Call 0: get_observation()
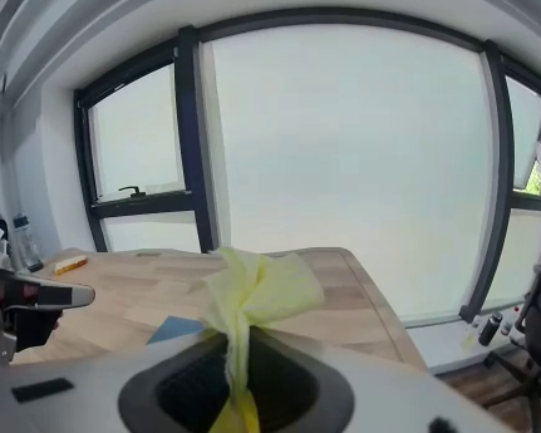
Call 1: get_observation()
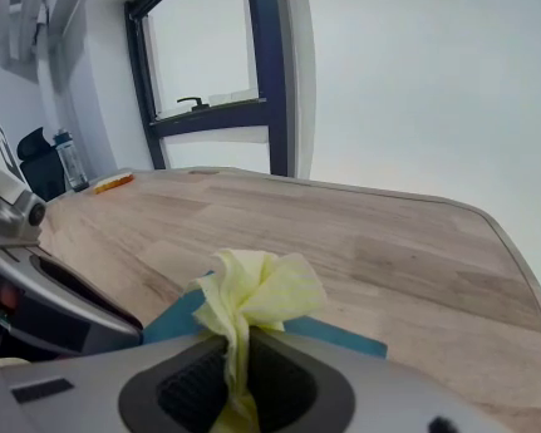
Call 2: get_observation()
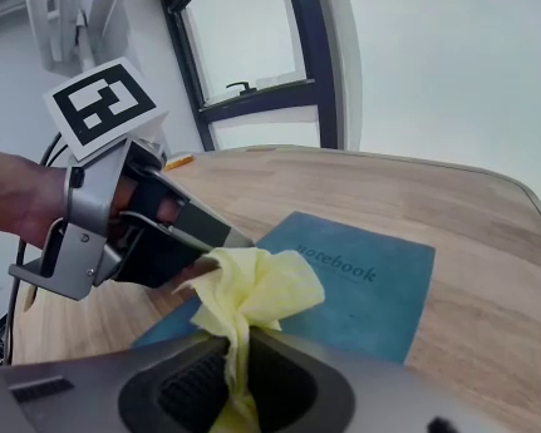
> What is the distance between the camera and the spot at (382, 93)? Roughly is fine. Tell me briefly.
The camera is 627 mm from the spot at (382, 93).
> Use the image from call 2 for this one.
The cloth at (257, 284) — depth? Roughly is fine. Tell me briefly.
Its depth is about 106 mm.
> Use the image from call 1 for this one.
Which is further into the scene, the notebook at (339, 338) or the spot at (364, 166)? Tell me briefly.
I'd go with the spot at (364, 166).
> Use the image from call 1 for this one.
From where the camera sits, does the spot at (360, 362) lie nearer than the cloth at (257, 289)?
yep
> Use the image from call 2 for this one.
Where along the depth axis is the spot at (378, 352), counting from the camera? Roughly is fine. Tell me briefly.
I'd say 85 mm.
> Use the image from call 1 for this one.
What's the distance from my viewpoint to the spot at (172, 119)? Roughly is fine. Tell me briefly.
Close to 950 mm.
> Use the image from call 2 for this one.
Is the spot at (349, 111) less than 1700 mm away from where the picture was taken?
yep
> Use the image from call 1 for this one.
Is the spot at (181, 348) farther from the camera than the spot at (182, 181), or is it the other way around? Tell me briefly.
It's the spot at (182, 181).
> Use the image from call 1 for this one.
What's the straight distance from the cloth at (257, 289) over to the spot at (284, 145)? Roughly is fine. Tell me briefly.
About 683 mm.
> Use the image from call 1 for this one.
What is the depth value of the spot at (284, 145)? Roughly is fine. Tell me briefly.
Depth: 708 mm.
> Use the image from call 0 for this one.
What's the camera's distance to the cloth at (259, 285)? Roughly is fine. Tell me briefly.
Maybe 104 mm.
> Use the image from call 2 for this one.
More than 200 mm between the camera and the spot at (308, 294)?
nope
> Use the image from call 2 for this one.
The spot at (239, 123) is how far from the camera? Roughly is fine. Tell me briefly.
About 1080 mm.
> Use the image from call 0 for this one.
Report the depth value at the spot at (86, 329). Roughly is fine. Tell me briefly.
Depth: 219 mm.
